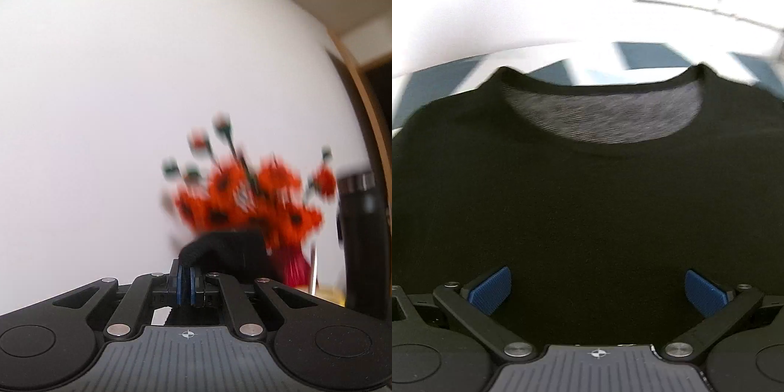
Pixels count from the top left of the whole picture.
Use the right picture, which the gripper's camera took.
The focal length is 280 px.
<question>please estimate depth for the black sweater at [596, 189]</question>
<answer>Approximately 6.6 inches</answer>
<question>please estimate depth for the spot at [559, 31]</question>
<answer>Approximately 11.6 inches</answer>
<question>please estimate depth for the spot at [419, 224]</question>
<answer>Approximately 5.8 inches</answer>
